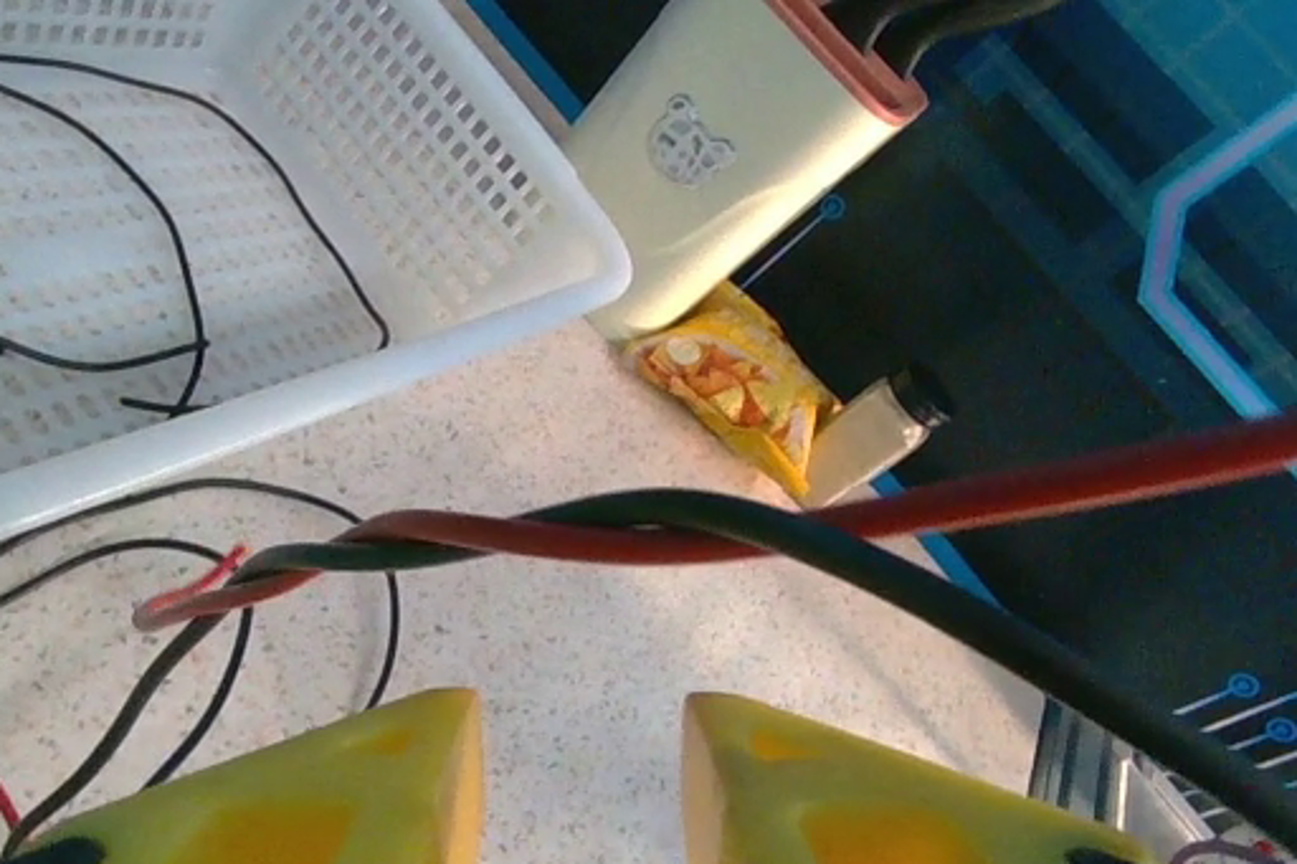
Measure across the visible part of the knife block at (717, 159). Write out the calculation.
Actual size ≈ 12.4 cm
Endpoints: (630, 56), (779, 232)
Size in pixels = √((779 - 630)² + (232 - 56)²) = 231 px
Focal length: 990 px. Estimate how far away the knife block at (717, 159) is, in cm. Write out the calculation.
Distance from the camera = focal length × actual size / size in pixels = 990 × 12.4 / 231 = 53.1 cm
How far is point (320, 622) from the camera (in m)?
0.354
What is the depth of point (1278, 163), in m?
0.573
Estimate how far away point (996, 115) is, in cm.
64.2
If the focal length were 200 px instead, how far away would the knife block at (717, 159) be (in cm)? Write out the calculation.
Distance from the camera = focal length × actual size / size in pixels = 200 × 12.4 / 231 = 10.7 cm
